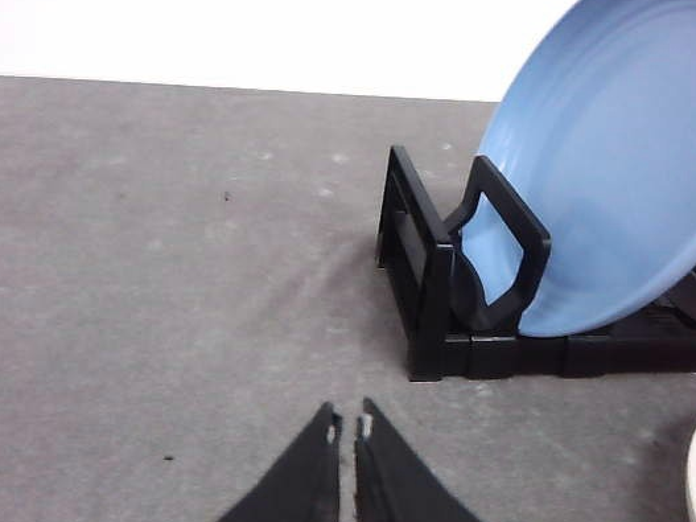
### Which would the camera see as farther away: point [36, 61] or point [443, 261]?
point [36, 61]

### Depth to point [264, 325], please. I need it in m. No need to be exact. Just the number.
0.33

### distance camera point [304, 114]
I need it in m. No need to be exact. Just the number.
0.64

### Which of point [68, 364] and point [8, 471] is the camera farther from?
point [68, 364]

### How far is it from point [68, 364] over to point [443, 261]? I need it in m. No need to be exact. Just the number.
0.19

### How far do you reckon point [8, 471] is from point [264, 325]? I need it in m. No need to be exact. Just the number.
0.14

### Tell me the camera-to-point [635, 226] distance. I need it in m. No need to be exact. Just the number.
0.28

